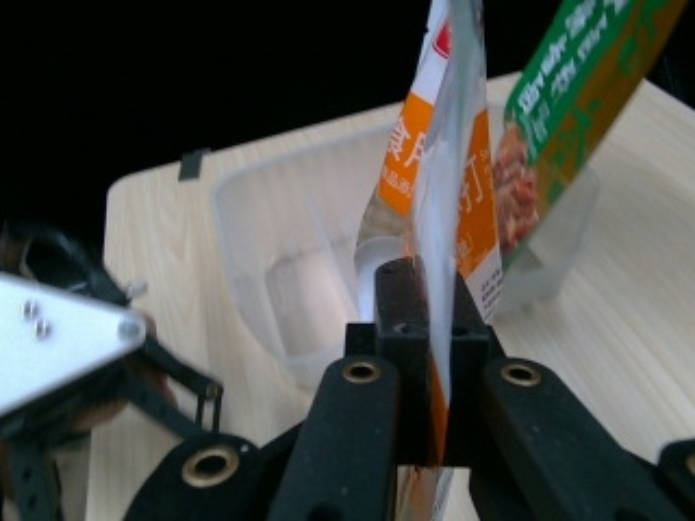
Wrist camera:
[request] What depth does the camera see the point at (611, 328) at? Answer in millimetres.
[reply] 321
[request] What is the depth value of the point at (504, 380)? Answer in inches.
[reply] 2.7
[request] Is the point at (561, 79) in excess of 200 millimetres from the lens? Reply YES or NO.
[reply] YES
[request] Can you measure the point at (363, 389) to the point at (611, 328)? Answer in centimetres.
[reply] 31.3
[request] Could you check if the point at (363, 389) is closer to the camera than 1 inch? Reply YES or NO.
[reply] NO
